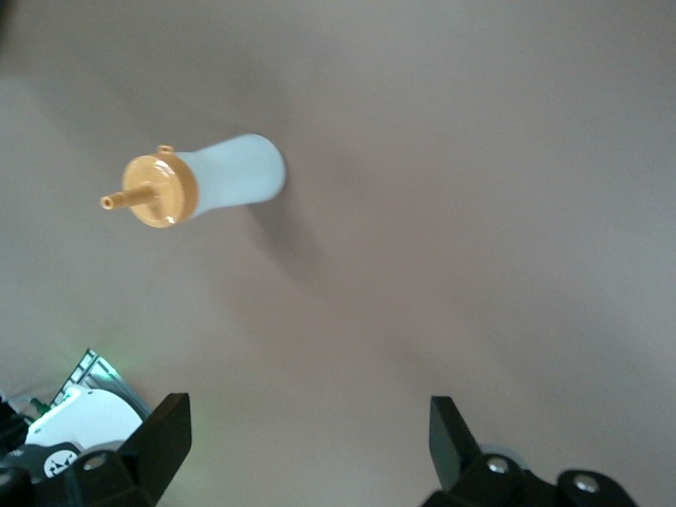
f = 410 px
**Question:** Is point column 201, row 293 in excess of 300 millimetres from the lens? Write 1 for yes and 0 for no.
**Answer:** 1

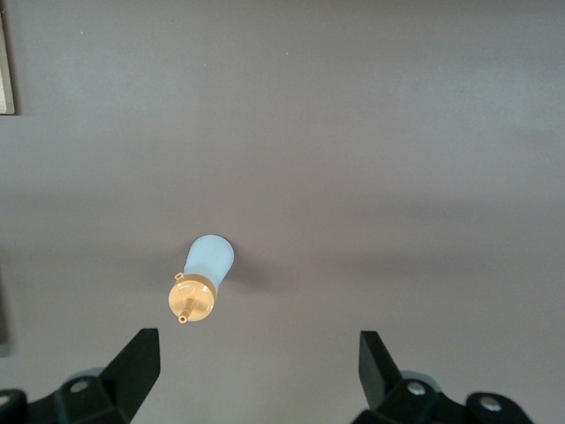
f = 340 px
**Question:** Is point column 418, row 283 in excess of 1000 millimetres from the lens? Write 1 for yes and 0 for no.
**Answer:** 0

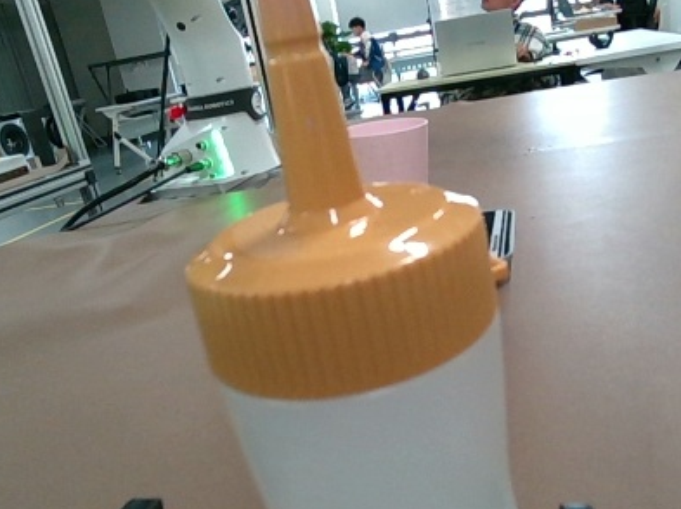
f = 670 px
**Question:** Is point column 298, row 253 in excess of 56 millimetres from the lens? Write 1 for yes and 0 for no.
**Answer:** 1

